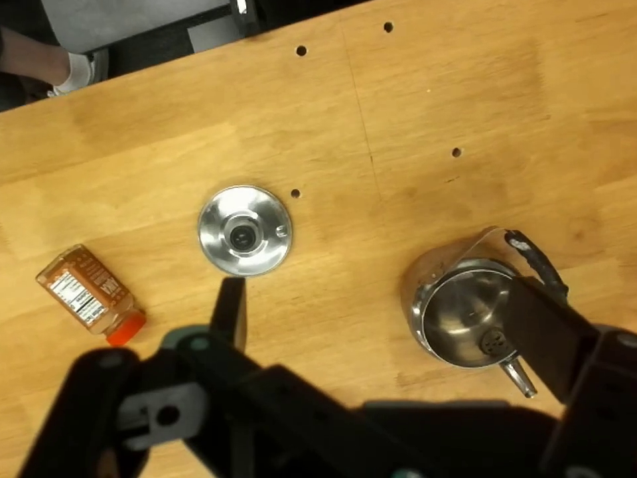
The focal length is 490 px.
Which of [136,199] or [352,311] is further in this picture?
[352,311]

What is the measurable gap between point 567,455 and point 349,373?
1.587ft

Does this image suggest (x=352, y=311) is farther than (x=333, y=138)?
Yes

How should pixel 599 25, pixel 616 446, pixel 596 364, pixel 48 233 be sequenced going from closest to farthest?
1. pixel 616 446
2. pixel 596 364
3. pixel 599 25
4. pixel 48 233

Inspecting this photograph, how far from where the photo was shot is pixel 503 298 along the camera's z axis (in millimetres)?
460

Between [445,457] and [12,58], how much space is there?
1.190m

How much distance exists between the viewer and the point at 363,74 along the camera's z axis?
0.455 meters

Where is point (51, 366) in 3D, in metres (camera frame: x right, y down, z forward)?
(-0.307, 0.147, 0.544)

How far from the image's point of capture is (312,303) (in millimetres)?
520

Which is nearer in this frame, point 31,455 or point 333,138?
point 31,455

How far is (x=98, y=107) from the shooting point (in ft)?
1.524

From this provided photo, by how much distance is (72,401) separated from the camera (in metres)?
0.091

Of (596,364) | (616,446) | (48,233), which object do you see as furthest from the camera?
(48,233)

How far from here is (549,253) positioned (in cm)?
50.2

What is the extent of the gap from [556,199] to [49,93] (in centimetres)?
110.7

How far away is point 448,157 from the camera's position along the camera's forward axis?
18.70 inches

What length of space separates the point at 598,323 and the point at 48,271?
1.841ft

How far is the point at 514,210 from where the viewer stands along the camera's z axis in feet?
1.609

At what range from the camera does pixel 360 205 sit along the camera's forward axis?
488 millimetres

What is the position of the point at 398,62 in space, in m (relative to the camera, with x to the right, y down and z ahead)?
(0.073, -0.162, 0.452)

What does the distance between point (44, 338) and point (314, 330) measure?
0.999 feet

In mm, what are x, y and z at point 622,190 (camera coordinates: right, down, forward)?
(290, -47, 483)

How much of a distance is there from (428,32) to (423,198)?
152mm
